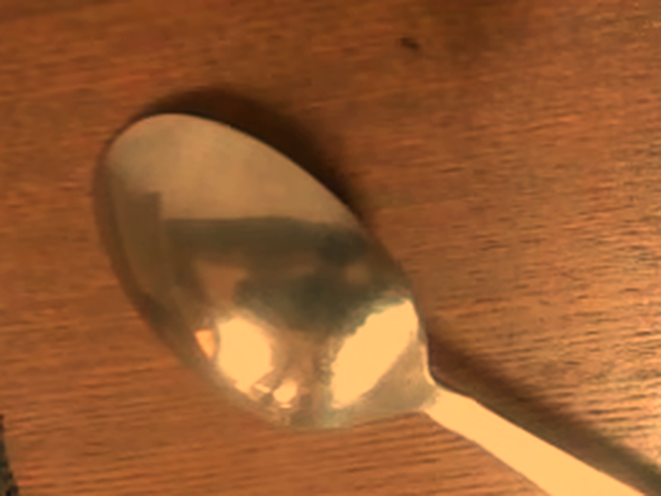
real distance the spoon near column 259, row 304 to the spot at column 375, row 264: 0.9 inches
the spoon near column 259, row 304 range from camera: 5.8 inches
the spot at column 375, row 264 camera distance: 5.8 inches
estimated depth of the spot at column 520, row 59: 5.2 inches
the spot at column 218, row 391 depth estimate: 6.3 inches
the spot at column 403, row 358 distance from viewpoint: 5.8 inches
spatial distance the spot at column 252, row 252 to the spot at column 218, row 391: 1.2 inches
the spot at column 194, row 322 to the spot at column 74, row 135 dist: 1.5 inches
